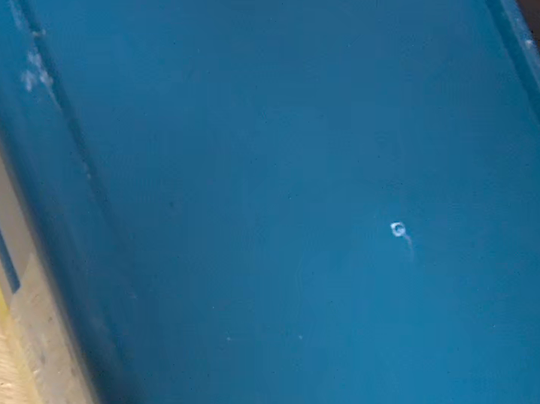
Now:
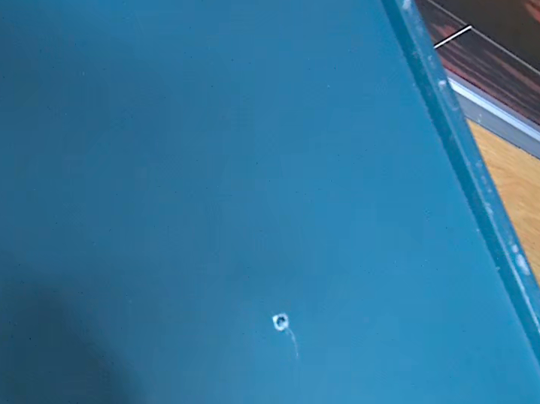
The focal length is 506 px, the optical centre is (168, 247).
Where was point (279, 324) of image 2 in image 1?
[396, 231]
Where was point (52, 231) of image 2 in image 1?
[215, 130]
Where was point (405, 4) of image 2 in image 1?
out of view
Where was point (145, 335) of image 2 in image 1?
[289, 225]
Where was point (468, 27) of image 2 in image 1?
hidden
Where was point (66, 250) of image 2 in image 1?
[226, 147]
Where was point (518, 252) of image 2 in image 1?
out of view
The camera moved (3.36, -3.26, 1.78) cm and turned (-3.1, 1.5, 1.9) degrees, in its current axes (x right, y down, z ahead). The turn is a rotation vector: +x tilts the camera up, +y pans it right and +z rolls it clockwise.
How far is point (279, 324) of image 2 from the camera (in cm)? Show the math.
Same point in image 1: (396, 231)
Lens distortion: small
Corrected for the turn = (396, 231) rotated by (3.1, -1.5, -1.9) degrees = (380, 197)
Disparity in y = 197 − 324 = -127 px
Pixels from centre = 197 − 247 = -50 px
Depth = (focal length × move down − pixels from centre × move ahead) ÷ disparity = (506 × (-3.26) − (-50) × 1.78) ÷ (-127) = (-1649.56 − (-89)) ÷ (-127) = -1560.56 ÷ (-127) = 12.3 cm
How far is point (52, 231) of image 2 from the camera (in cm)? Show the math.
Same point in image 1: (215, 130)
Lens distortion: small, but non-square pixels can throw off triangulation
Depth by eye ≈ 11.2 cm
